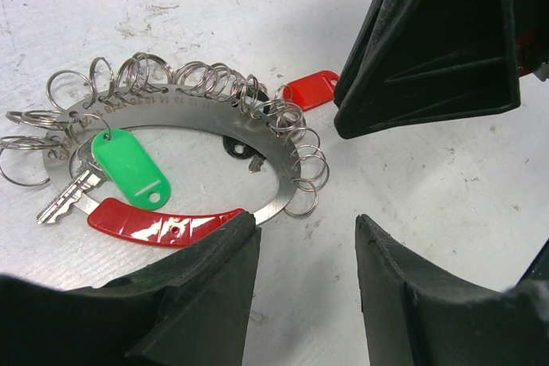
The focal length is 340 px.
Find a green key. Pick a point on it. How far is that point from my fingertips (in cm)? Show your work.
Where the fingertips would meet: pixel (304, 219), depth: about 14.9 cm
Green key: pixel (123, 159), depth: about 17.8 cm
Ahead = object depth - fingertip depth = 17.8 - 14.9 = 2.9 cm
Right of the fingertips: about -9.6 cm
Down from the fingertips: about -2.8 cm
Distance = sqrt(ahead^2 + right^2 + down^2) = sqrt(2.9^2 + (-9.6)^2 + (-2.8)^2) = 10.4 cm
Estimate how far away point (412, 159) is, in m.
0.25
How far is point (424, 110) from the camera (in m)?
0.16
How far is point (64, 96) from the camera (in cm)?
18.3
